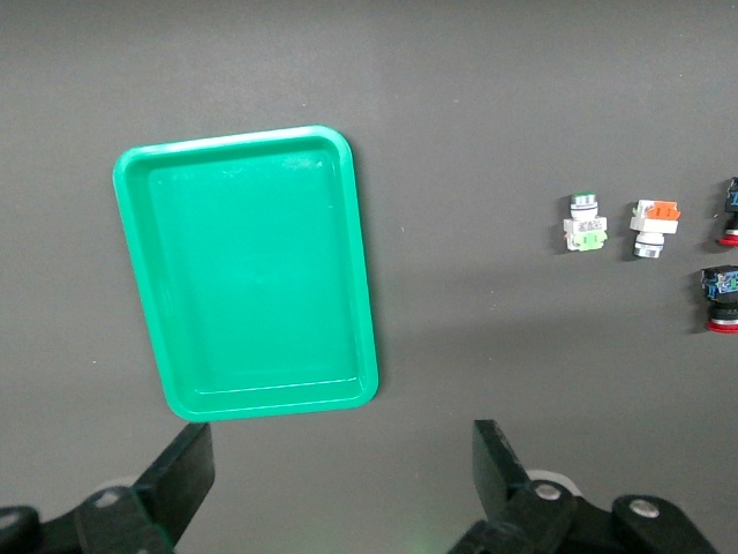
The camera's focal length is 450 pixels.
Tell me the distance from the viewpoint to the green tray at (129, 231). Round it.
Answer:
0.50 m
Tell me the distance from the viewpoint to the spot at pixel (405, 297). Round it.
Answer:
0.54 m
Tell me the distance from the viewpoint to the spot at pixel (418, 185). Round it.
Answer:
0.51 m
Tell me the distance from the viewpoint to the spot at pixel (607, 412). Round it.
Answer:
0.58 m
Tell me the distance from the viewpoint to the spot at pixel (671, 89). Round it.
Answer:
0.48 m
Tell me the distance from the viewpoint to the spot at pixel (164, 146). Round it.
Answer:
0.48 m
